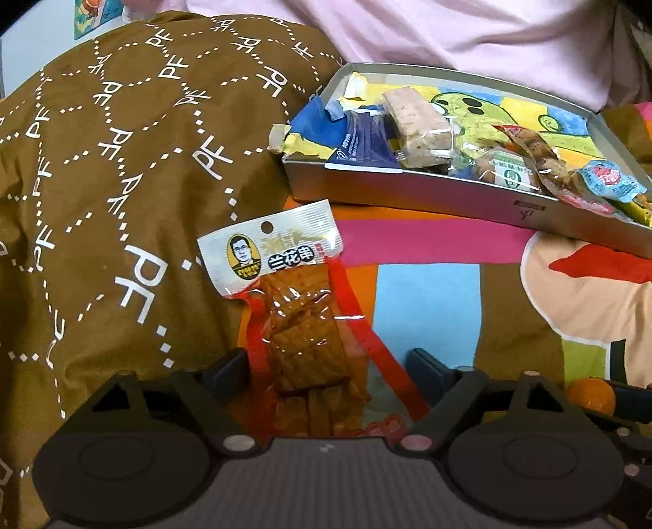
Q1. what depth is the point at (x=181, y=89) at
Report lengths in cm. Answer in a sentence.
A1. The point at (x=181, y=89) appears at a camera distance of 20.2 centimetres.

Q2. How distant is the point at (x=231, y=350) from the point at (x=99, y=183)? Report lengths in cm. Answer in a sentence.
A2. The estimated distance from the point at (x=231, y=350) to the point at (x=99, y=183) is 15.6 centimetres.

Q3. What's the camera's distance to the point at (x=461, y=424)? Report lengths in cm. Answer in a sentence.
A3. Seen from the camera, the point at (x=461, y=424) lies at a depth of 6.8 centimetres.

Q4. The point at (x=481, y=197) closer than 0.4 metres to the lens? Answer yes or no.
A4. Yes.

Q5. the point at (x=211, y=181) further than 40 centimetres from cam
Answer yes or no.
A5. No.

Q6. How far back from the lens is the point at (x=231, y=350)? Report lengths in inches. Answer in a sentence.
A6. Along the camera's viewing axis, the point at (x=231, y=350) is 5.3 inches out.

